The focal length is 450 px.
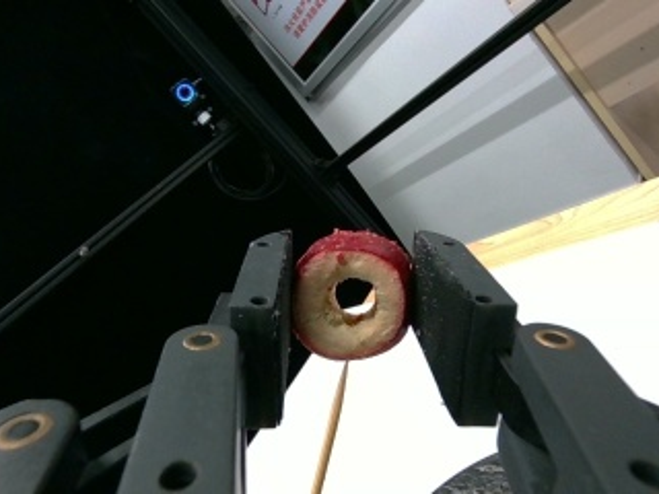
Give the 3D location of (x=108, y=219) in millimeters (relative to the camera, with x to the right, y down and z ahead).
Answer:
(-646, -81, 1285)

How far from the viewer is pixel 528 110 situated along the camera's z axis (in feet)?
4.66

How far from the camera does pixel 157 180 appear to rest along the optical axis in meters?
1.41

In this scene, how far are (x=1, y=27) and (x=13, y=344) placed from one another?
2.913ft

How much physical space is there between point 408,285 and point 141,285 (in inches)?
51.81

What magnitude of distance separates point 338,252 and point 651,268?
0.28m

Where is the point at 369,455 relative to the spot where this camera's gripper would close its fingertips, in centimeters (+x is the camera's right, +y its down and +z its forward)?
(2.6, 16.1, 24.7)

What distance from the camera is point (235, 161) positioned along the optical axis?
5.197ft

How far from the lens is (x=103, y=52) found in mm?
1391

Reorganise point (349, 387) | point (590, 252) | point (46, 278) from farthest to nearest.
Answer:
point (46, 278), point (349, 387), point (590, 252)

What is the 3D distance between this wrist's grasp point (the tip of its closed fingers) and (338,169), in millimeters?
1486

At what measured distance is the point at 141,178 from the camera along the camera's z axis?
1.37 meters

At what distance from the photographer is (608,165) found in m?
1.39

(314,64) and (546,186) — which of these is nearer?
(546,186)

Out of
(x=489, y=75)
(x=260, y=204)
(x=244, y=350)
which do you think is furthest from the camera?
(x=260, y=204)

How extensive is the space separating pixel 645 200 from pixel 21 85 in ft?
4.86

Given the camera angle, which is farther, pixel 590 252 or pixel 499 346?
pixel 590 252

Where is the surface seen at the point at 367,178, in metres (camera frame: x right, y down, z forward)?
(0.160, -0.291, 1.896)

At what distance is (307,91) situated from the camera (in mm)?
1763

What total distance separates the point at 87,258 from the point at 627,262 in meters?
1.23

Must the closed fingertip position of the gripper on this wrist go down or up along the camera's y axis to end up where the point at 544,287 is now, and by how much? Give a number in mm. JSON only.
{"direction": "down", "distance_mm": 26}

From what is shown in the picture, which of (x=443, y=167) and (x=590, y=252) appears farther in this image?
(x=443, y=167)

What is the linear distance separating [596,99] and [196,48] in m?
1.23

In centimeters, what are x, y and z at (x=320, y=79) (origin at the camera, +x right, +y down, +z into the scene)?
(-3.6, -64.3, 171.0)

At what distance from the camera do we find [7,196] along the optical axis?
3.781 feet

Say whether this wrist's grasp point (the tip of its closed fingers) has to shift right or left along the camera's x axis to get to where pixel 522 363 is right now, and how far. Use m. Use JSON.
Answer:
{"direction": "right", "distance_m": 0.023}

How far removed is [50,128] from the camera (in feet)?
4.11
